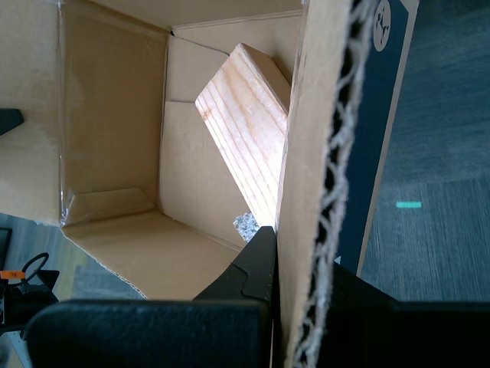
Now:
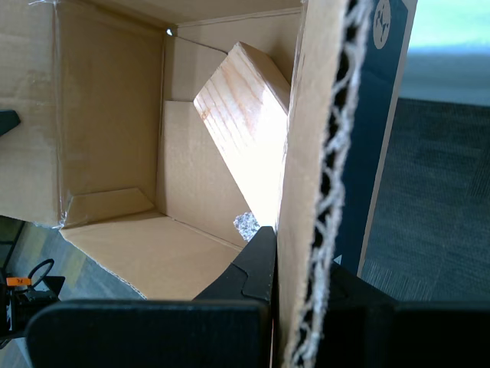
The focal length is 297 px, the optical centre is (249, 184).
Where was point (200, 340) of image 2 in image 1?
on the gripper
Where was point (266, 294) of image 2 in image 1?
on the gripper
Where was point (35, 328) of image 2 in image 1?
on the gripper
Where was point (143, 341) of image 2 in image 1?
on the gripper
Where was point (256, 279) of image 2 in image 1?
on the gripper
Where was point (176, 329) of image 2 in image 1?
on the gripper
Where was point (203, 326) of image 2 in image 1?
on the gripper
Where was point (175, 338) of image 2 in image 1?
on the gripper
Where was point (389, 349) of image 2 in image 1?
on the gripper
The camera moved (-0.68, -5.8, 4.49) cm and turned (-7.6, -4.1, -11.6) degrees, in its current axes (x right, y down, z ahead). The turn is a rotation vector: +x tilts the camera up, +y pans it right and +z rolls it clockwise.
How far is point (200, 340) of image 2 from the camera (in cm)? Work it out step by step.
In image 1: it moves with the camera, so can't triangulate
Estimated depth ≈ 3.5 cm
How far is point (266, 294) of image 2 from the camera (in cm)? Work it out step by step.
In image 1: it moves with the camera, so can't triangulate
Estimated depth ≈ 5.9 cm
